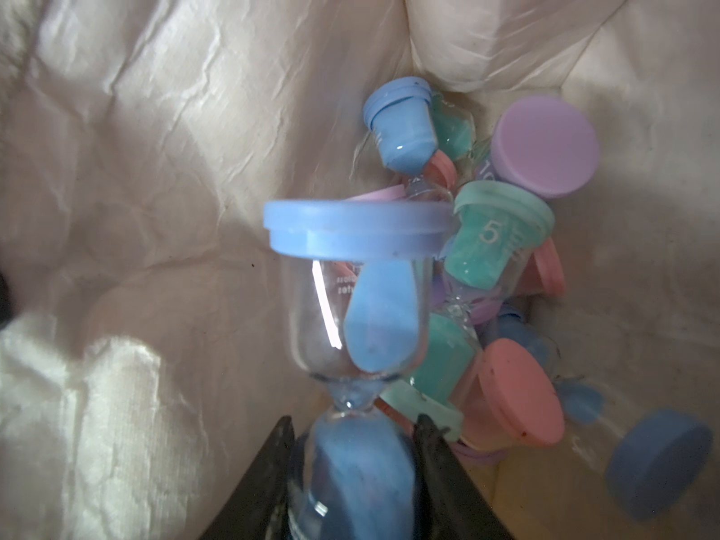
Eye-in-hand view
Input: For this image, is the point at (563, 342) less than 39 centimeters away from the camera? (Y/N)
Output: Y.
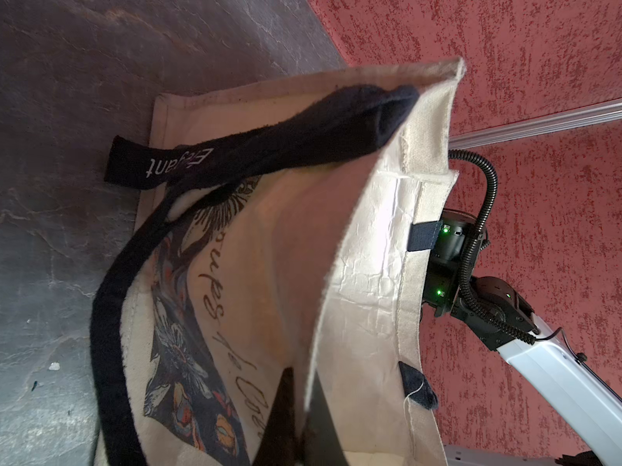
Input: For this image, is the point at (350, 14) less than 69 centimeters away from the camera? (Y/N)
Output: Y.
